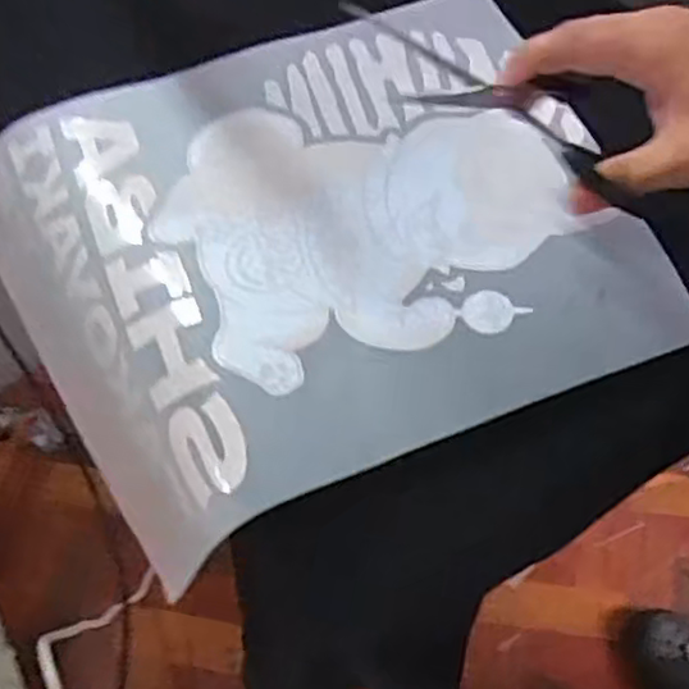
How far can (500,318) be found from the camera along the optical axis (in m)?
0.46

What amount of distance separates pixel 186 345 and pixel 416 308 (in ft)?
0.43

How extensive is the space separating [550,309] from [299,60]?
25.2 cm

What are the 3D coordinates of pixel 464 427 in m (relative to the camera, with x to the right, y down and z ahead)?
(0.063, 0.044, 0.425)

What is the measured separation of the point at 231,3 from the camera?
76.5cm

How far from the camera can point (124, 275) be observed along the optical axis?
1.605 feet

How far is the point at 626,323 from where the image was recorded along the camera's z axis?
1.489 ft

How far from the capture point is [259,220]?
503mm

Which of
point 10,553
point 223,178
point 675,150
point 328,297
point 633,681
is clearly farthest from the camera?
point 10,553

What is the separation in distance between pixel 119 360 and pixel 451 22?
326mm

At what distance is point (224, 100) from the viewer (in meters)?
0.56

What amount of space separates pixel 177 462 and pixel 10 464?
1087 mm

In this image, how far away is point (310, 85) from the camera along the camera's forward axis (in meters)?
0.55

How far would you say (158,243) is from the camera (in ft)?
1.63

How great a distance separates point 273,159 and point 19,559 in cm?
98.8

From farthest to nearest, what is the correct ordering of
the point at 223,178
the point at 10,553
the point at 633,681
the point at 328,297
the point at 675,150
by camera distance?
1. the point at 10,553
2. the point at 633,681
3. the point at 223,178
4. the point at 328,297
5. the point at 675,150

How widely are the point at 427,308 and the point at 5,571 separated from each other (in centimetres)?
105.8

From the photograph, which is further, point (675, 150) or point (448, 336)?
point (448, 336)

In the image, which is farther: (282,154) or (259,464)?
(282,154)

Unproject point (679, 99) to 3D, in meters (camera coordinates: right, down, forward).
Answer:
(0.155, -0.113, 0.379)

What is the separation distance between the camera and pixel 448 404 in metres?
0.43

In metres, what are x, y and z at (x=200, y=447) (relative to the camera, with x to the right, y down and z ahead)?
(-0.075, 0.055, 0.431)

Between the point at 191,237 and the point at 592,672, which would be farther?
the point at 592,672
